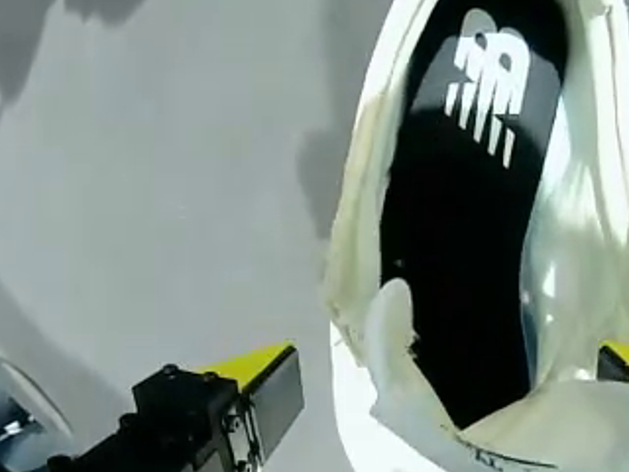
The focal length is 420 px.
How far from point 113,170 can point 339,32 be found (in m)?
0.18

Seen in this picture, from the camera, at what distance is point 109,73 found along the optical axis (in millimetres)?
253

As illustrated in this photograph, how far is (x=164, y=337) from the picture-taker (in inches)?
10.86

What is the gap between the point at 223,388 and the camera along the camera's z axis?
83 mm

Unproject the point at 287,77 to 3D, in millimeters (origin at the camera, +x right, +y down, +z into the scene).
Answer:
(-17, -81, 209)

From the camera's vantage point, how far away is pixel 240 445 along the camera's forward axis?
0.270 feet

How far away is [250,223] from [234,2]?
0.12 metres

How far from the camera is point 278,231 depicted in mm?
228

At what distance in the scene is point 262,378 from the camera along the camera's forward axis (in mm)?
94

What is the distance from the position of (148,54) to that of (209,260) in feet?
0.44

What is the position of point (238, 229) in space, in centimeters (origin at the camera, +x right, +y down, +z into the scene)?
(-4.4, -0.3, 23.6)

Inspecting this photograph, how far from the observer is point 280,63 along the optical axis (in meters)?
0.21

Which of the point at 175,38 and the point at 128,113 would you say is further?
the point at 128,113

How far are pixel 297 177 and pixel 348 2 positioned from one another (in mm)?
94

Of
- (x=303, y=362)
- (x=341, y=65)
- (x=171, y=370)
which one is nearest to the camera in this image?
(x=171, y=370)

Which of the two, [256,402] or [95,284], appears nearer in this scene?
[256,402]

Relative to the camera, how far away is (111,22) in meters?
0.25

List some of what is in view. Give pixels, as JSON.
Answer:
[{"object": "black insole", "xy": [470, 201]}]
